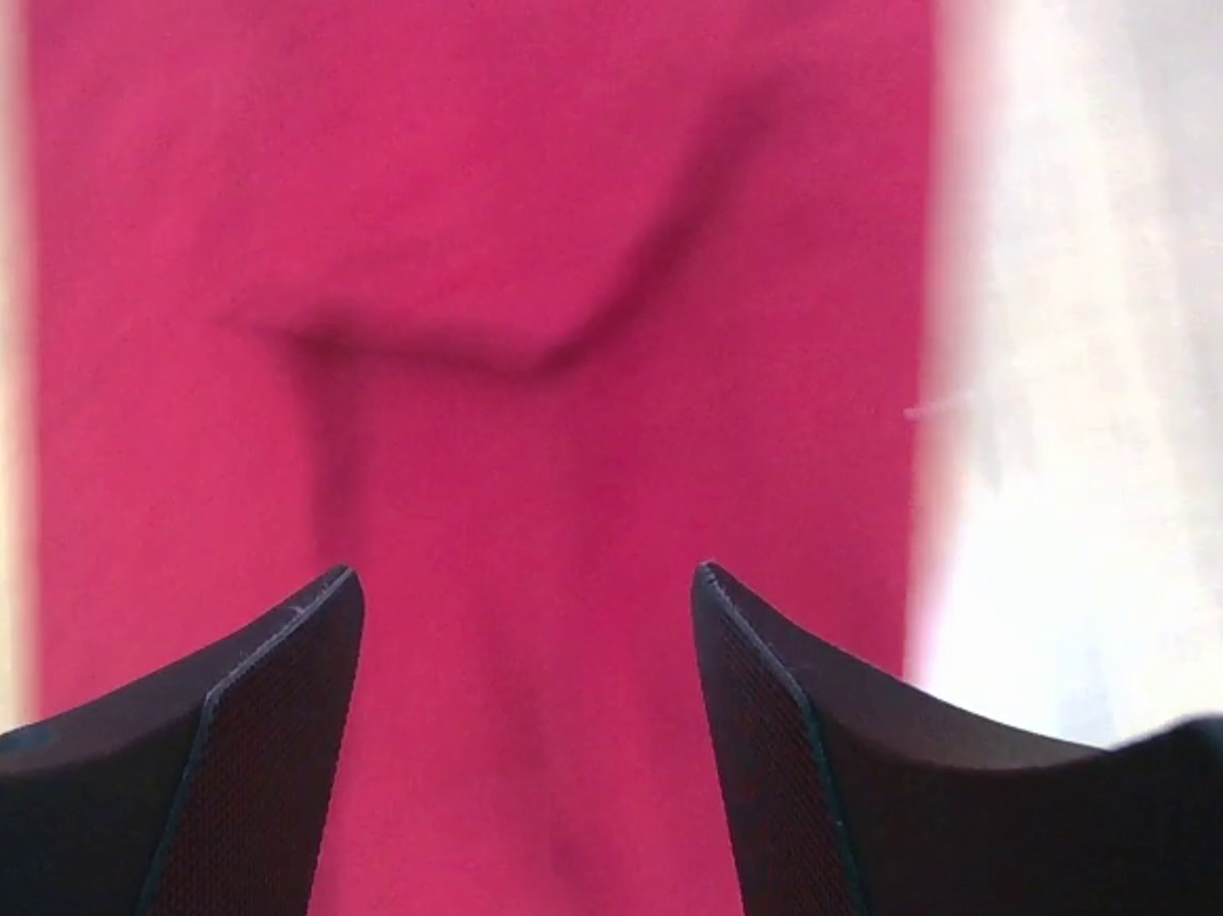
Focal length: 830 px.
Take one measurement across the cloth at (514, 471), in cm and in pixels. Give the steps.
Actual span ≈ 26.9 cm
Edges: (36, 471), (910, 471)
Apparent span = 910 - 36 = 874 px
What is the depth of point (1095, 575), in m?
0.208
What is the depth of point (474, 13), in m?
0.222
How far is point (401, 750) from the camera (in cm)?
25.2
